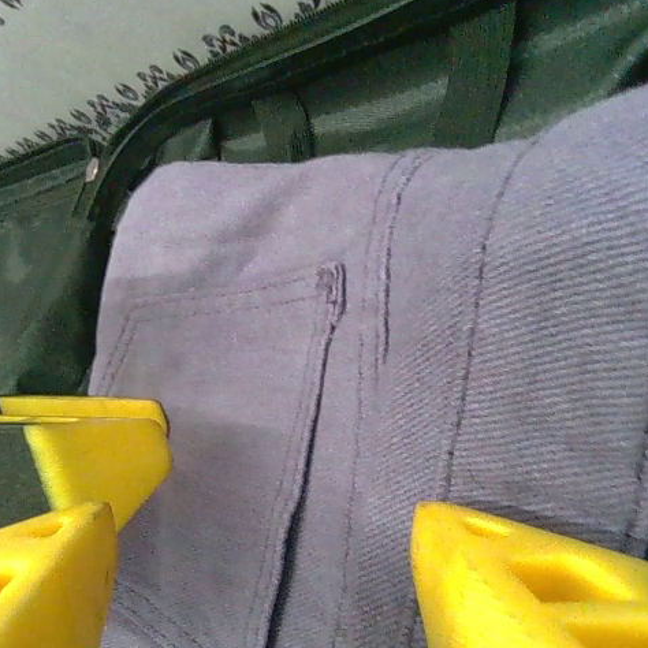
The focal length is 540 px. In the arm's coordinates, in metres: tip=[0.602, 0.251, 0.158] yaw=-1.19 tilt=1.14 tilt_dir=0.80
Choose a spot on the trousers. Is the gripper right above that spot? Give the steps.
Trousers: pixel (465, 320)
Spot straight below the gripper: (374, 550)
Error right in the picture ≈ 0.037 m
Error up in the picture ≈ 0.035 m
Picture right, in the arm's axes = (cos(yaw), sin(yaw)) = (cos(-1.19), sin(-1.19)) = (0.372, -0.928)
Picture up, in the arm's axes = (-sin(yaw), cos(yaw)) = (0.928, 0.372)
Move = error right · picture right + error up · picture up = 0.037 · (0.372, -0.928) + 0.035 · (0.928, 0.372) = (0.046, -0.021) m
New position = tip + move = (0.602, 0.251) + (0.046, -0.021) = (0.648, 0.230) m
Length of the move = √(0.046² + (-0.021)²) = 0.051 m
Lined up (within 0.02 m)? 0.051 ≥ 0.02, so no
